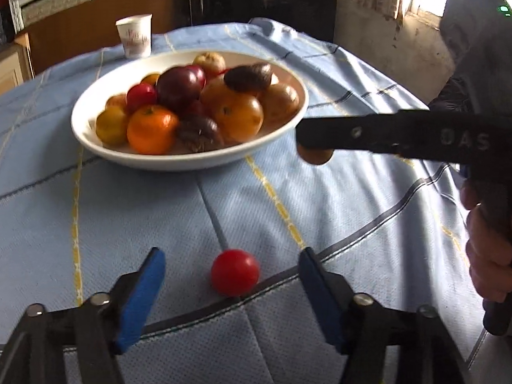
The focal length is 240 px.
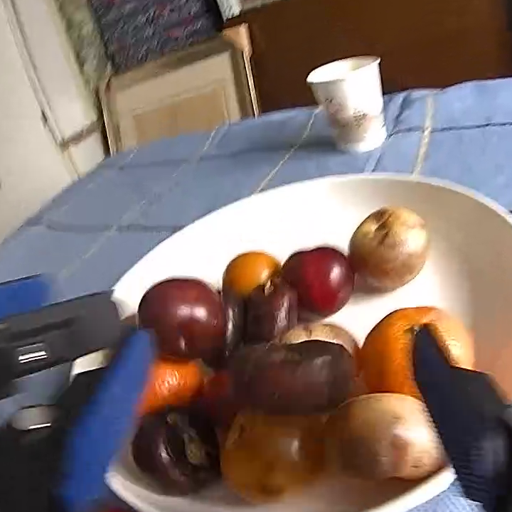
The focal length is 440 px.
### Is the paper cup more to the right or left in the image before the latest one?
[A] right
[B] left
B

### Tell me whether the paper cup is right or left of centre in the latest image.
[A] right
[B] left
A

